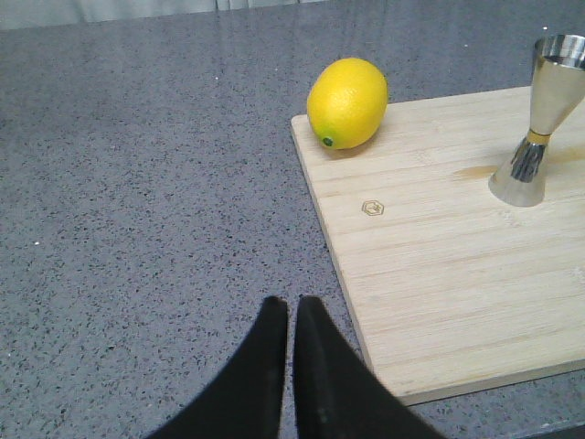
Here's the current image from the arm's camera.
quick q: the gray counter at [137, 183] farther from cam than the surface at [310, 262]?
yes
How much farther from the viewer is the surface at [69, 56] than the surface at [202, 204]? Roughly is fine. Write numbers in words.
one hundred ninety-eight millimetres
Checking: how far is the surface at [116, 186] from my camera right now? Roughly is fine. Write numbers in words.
three hundred ninety-eight millimetres
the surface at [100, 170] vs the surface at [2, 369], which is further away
the surface at [100, 170]
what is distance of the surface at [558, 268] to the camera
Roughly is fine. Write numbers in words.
three hundred four millimetres
